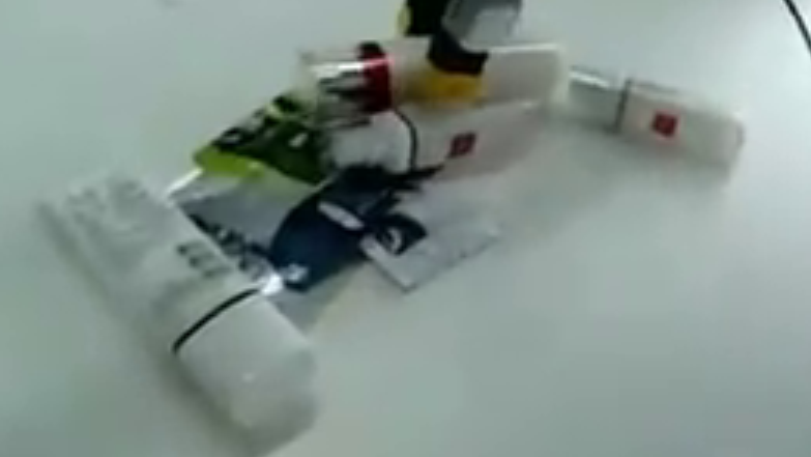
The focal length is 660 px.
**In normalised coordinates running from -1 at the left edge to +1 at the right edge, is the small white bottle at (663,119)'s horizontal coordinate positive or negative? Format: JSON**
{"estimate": "positive"}

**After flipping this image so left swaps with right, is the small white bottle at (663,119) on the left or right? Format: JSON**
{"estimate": "left"}

